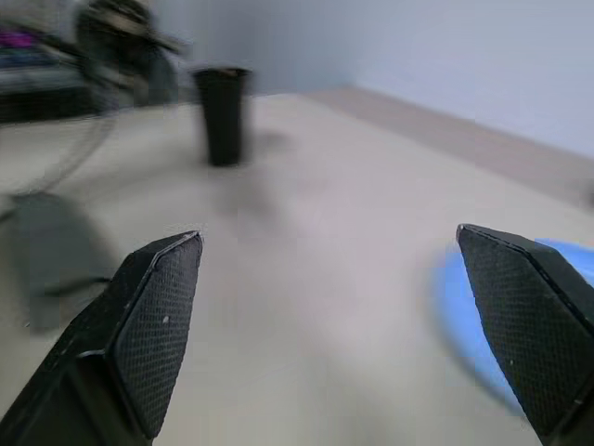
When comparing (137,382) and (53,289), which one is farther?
(53,289)

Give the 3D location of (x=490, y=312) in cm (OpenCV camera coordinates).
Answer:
(4.6, 2.1, 8.4)

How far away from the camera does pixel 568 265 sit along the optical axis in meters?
0.070

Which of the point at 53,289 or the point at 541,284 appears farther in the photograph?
the point at 53,289

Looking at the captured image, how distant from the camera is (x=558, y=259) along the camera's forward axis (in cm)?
7.1

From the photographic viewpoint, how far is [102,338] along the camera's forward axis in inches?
2.24

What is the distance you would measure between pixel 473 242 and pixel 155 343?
0.078m

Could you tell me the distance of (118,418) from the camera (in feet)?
0.200

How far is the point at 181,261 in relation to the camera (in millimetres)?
85

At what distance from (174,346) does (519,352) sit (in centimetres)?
7.1

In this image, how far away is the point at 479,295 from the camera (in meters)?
0.090

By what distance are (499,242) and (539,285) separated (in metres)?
0.016

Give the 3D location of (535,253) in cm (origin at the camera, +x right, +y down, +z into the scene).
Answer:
(4.8, 0.6, 7.3)

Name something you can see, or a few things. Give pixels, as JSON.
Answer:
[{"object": "black cup", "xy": [223, 111]}]

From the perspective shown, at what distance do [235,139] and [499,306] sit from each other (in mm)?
435

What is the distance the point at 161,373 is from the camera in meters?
0.071

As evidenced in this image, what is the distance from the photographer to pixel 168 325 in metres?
0.075
